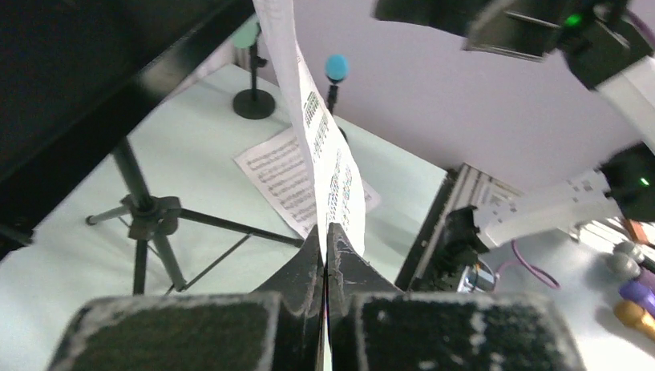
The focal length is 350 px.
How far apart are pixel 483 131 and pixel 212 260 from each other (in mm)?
671

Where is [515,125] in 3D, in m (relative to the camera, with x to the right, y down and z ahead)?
(0.426, -0.136, 0.770)

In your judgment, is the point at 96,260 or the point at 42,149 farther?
the point at 96,260

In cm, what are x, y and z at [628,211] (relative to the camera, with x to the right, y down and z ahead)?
(40.2, 3.4, 44.9)

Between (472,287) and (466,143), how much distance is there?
0.36 meters

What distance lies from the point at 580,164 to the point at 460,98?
0.30 metres

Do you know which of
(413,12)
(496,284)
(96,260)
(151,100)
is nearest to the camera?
(151,100)

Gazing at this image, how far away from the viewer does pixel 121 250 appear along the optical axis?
2.052 feet

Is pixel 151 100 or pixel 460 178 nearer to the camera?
pixel 151 100

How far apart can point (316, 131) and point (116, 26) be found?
16.4cm

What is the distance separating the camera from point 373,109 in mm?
940

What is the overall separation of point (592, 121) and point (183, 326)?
2.838ft

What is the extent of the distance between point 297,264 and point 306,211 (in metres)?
0.64

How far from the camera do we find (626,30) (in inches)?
11.87

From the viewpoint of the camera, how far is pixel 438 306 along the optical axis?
0.03 m

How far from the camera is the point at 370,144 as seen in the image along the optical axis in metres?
0.90

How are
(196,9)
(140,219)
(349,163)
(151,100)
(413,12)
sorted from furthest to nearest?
(140,219) > (413,12) > (196,9) > (151,100) > (349,163)

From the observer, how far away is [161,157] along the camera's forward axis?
2.526ft

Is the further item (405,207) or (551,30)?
(405,207)

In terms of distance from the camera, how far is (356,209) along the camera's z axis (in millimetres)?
176

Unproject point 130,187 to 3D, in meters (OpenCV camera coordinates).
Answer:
(-0.209, 0.002, 0.366)

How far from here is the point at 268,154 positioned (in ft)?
2.69

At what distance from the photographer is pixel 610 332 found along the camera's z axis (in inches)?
26.26
